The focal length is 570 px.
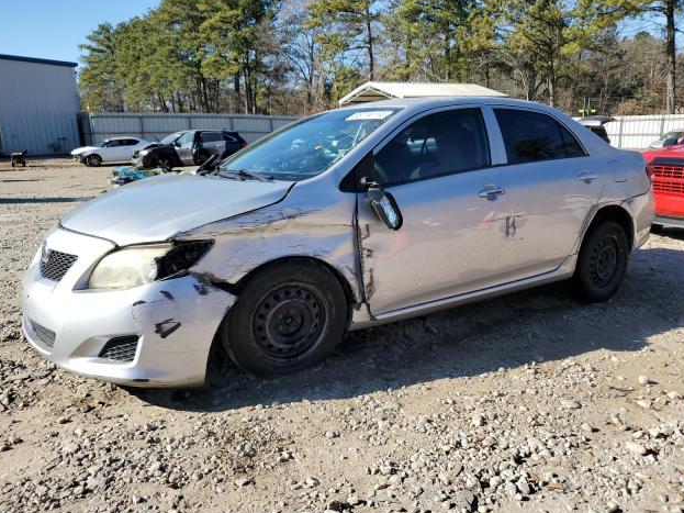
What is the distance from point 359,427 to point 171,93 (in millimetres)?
61822

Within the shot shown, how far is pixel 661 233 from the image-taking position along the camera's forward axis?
7.93 meters

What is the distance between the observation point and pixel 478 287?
3.93m

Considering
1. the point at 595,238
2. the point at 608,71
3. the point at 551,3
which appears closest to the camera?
the point at 595,238

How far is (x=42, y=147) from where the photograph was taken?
36.5 meters

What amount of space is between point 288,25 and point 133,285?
49.8 meters

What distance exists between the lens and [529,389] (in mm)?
3313

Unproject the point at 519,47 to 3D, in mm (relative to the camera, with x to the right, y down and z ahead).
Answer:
(9970, -11691, 31891)

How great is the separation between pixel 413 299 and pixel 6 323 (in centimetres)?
311

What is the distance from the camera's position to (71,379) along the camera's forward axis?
11.3 feet

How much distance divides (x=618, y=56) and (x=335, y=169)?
52.4 m

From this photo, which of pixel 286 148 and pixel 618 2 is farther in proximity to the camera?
pixel 618 2

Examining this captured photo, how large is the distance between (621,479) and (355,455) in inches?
46.4

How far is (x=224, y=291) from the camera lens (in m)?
2.98

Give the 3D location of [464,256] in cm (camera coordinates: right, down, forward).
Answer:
(81, 0, 376)

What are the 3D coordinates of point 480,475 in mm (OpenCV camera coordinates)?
(615, 971, 2534)

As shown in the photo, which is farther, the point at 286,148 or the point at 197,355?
the point at 286,148

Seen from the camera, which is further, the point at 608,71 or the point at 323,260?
the point at 608,71

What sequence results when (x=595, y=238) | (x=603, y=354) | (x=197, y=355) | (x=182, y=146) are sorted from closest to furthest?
(x=197, y=355)
(x=603, y=354)
(x=595, y=238)
(x=182, y=146)

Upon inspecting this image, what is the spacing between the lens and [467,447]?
2.74 meters

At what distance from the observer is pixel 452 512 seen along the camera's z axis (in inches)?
90.1

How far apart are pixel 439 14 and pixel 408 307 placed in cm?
3548

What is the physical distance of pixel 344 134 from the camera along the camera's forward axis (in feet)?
12.4
